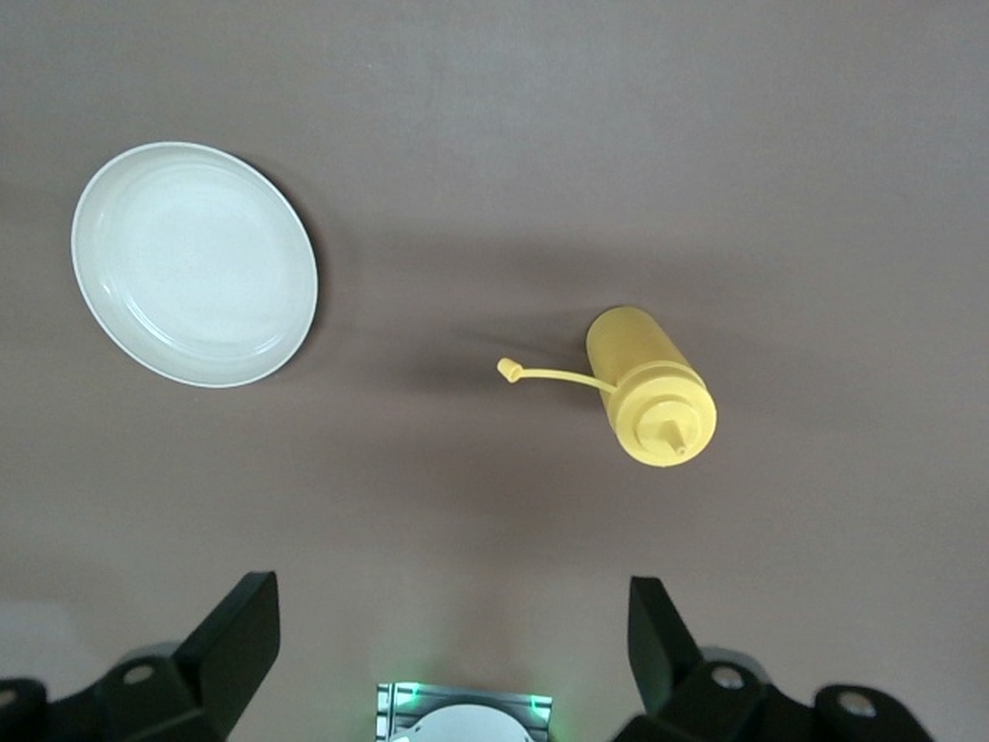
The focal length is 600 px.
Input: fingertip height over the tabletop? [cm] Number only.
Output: 36.4
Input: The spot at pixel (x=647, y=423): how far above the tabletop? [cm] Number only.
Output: 17.2
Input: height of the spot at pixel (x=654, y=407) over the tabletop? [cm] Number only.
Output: 17.1
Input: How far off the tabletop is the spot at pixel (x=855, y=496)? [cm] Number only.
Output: 0.0
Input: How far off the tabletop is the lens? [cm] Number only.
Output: 49.5
